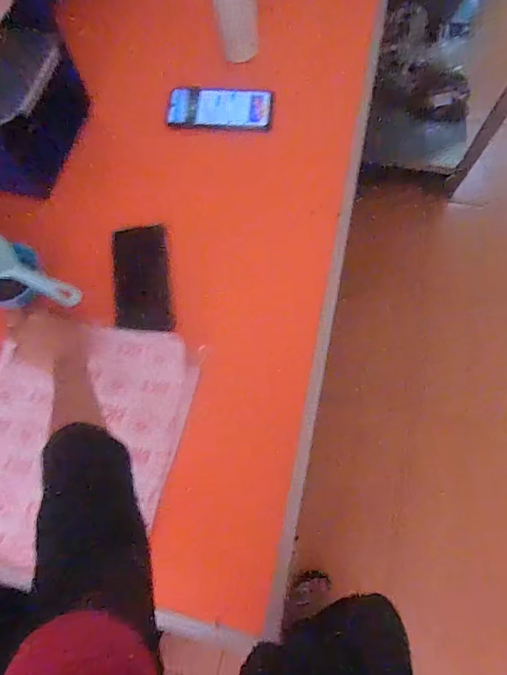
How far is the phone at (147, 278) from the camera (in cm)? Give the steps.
Edges: (140, 226), (145, 330)
True span parallel to the image plane ≈ 14.3 cm
Span in pixels = √((145 - 140)² + (330 - 226)²) = 104 px
Focal length ≈ 430 px
Depth = focal length · true span / span in pixels = 430 · 14.3 / 104 = 59.1 cm
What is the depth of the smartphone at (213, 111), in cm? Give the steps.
Edges: (166, 107), (272, 111)
True span parallel to the image plane ≈ 17.2 cm
Span in pixels = √((272 - 166)² + (111 - 107)²) = 106 px
Depth = focal length · true span / span in pixels = 430 · 17.2 / 106 = 69.8 cm
